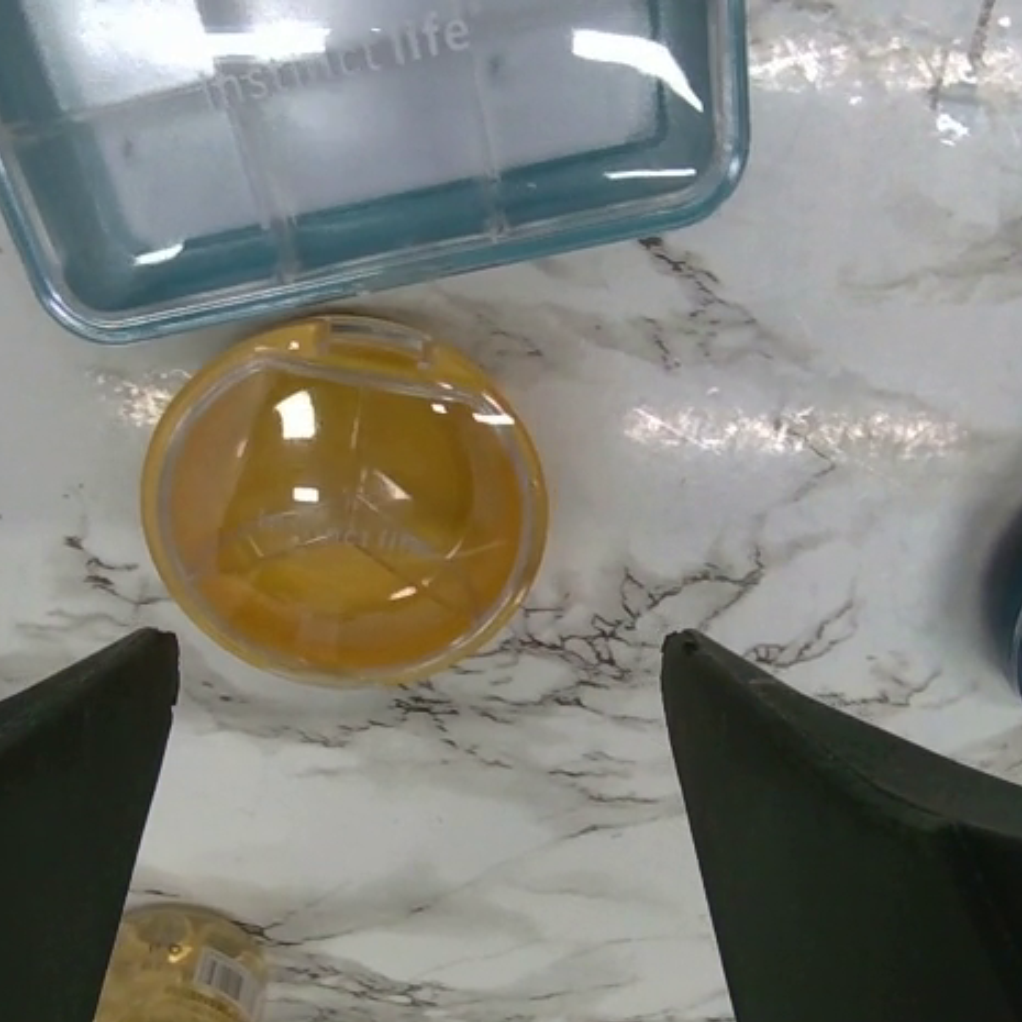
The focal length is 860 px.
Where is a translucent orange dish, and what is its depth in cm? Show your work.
Position in the image: (337, 497)
Edge pixels: (143, 500), (546, 500)
Apparent size = 546 − 143 = 403 px
Physical size ≈ 7.3 cm
Distance from the camera = focal length × physical size ÷ apparent size = 860 × 7.3 ÷ 403 = 15.6 cm
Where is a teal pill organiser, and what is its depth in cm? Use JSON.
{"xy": [337, 132], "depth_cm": 13.9}
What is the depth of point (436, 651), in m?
0.171
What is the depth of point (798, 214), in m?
0.154
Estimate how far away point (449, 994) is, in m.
0.253
